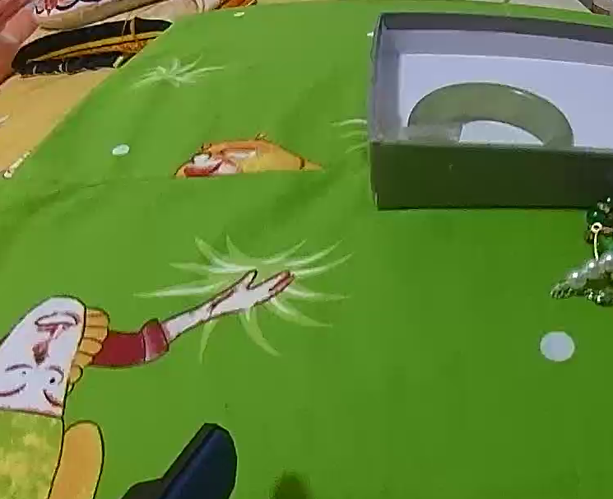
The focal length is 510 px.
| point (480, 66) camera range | 0.304 m |
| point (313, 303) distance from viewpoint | 0.180 m |
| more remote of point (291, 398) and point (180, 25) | Point (180, 25) |
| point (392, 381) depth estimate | 0.153 m |
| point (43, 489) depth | 0.141 m |
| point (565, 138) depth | 0.206 m |
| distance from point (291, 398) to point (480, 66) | 0.252 m |
